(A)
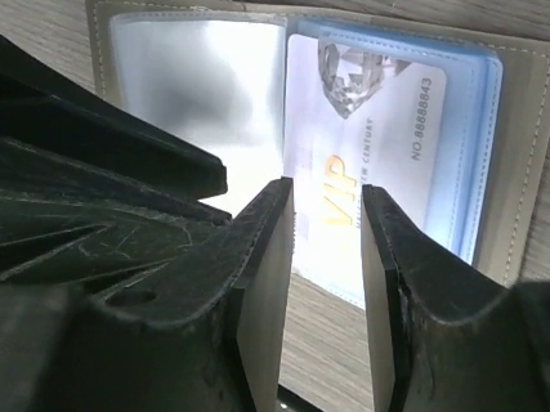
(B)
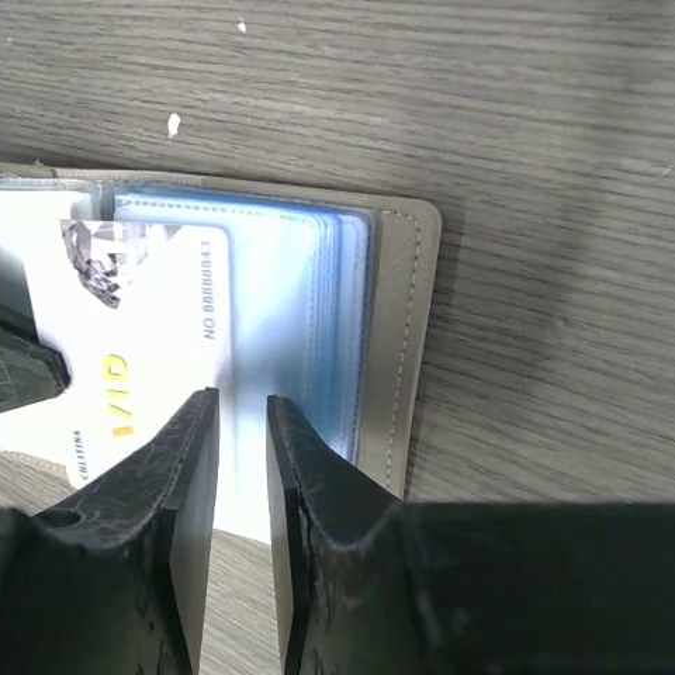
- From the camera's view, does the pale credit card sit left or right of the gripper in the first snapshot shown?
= right
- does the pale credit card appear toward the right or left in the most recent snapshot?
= left
